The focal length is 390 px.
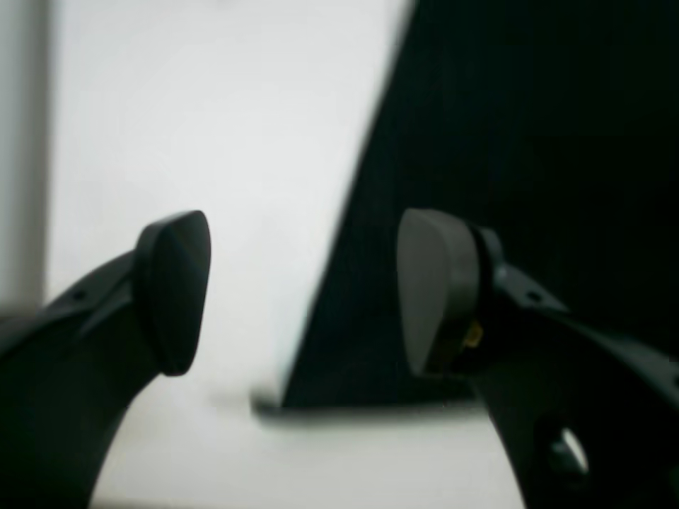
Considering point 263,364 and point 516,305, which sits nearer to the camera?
point 516,305

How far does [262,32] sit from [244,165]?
0.338 ft

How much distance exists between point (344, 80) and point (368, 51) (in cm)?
2.5

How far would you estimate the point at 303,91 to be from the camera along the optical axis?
26.9cm

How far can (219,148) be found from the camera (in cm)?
28.2

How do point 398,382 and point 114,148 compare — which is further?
point 114,148

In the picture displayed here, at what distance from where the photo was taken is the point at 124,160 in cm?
30.5

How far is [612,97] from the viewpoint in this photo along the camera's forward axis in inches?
8.69

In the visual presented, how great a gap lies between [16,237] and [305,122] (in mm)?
372

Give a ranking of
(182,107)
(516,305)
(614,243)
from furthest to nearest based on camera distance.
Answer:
1. (182,107)
2. (614,243)
3. (516,305)

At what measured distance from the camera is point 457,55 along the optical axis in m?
0.245

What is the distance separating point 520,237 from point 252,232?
16.8 cm

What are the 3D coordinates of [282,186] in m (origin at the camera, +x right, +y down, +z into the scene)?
(-0.040, -0.047, 0.264)

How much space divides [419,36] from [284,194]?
0.134 m

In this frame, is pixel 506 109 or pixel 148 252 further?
pixel 506 109

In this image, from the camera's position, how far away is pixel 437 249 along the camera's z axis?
3.35 inches

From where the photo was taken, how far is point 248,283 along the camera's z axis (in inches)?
10.26

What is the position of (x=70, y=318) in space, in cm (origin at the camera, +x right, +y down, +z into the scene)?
(-4.8, 1.1, 6.5)

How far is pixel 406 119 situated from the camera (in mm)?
248

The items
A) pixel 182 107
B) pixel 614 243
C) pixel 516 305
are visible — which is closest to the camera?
pixel 516 305

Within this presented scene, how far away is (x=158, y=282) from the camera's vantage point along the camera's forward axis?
0.269ft

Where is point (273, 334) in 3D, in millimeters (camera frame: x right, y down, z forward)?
(-44, 52, 250)

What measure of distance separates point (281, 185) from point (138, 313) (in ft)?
0.643
